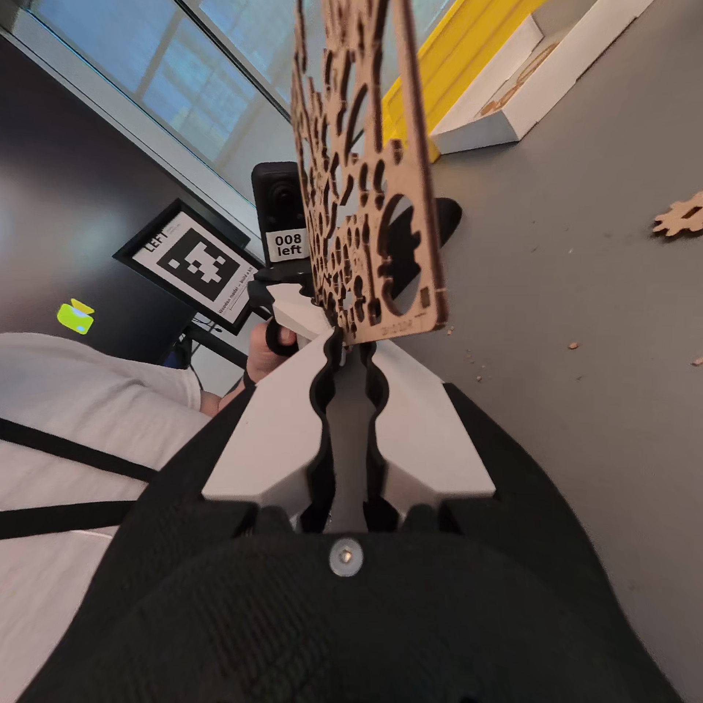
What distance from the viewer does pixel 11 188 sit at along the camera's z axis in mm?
1137

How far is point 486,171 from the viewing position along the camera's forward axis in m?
0.289

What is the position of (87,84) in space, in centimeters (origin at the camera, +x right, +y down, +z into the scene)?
(-186.7, -188.8, 208.7)

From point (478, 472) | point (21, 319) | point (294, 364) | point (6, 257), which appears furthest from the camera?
point (21, 319)

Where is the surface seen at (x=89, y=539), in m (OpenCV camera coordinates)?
(-0.178, 0.128, 0.201)

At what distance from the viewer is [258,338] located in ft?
0.854

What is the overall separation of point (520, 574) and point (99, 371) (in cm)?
40.6

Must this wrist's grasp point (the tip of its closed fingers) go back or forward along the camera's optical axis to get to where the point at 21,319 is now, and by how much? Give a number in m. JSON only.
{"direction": "forward", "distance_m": 1.229}

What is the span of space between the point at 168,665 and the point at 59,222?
175.9 centimetres

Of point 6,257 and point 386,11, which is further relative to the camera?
point 6,257

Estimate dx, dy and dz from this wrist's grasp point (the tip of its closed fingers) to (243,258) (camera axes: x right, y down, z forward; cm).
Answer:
(-31.5, -26.0, 71.1)

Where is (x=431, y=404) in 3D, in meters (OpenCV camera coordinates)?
(0.024, 0.016, 0.087)

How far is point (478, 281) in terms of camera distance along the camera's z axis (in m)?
0.203

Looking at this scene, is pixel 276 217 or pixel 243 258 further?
pixel 243 258

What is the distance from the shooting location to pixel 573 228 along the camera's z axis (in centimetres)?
16.4

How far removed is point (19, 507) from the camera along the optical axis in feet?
0.646

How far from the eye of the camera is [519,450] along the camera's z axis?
74 mm

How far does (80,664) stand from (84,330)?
1.899 metres

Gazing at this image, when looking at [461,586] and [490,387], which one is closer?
[461,586]

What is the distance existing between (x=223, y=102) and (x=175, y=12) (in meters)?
0.522

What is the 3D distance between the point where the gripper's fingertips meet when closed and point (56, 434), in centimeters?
26.8

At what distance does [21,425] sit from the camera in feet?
0.762

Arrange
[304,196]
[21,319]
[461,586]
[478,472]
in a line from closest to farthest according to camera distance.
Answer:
[461,586] < [478,472] < [304,196] < [21,319]

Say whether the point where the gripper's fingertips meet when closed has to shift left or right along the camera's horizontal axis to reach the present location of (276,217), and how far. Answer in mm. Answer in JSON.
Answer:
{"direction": "left", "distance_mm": 63}

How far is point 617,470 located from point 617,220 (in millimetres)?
124

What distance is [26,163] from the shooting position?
1.108 m

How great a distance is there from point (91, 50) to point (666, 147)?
339.3 centimetres
